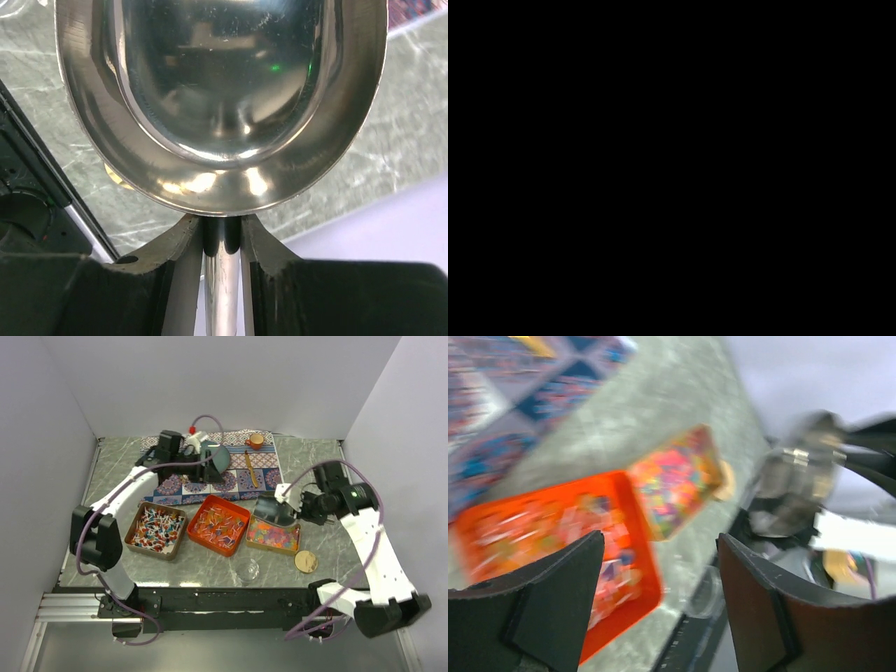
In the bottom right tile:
Of the orange tray @ (648, 574) and the pastel candies @ (675, 479), the shallower in depth is the orange tray.
Comparing how far pixel (532, 457) and pixel (512, 594) are from the camera, the farther is pixel (532, 457).
distance from the orange tray @ (648, 574) to the pastel candies @ (675, 479) is roughly sixteen centimetres
The z-distance from the camera to pixel (600, 472) is thirty-seven centimetres.
As far as I can tell, pixel (772, 486) is thirty-four centimetres from the camera.
Between pixel (803, 597) and pixel (750, 425), the more distant from the lens is pixel (750, 425).
From the viewpoint of this photo, pixel (504, 362) is twenty-nine centimetres away.
From pixel (772, 486) to pixel (600, 472) it is twenty-two centimetres.
